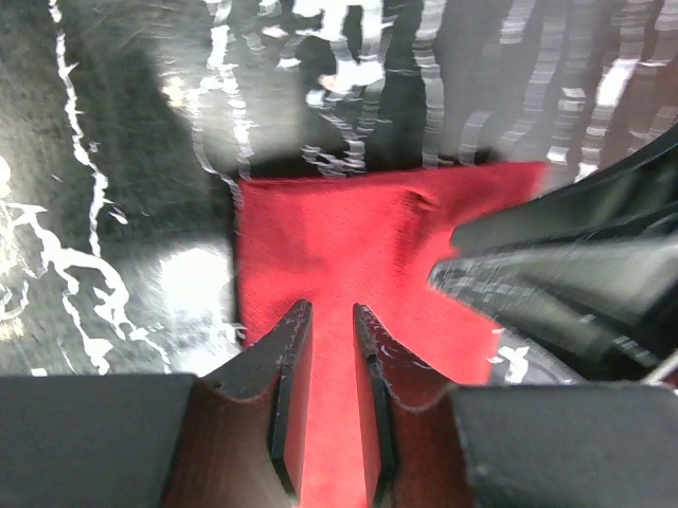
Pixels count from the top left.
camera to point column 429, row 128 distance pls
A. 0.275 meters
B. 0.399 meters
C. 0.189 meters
C. 0.189 meters
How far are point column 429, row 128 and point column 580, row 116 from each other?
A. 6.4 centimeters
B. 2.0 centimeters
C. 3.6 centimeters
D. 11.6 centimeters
D. 11.6 centimeters
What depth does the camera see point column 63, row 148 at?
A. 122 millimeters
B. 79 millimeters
A. 122 millimeters
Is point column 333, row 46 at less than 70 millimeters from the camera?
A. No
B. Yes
A. No
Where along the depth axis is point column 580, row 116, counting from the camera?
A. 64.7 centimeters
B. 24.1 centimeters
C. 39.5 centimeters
B. 24.1 centimeters
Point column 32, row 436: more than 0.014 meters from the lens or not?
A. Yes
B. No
A. Yes
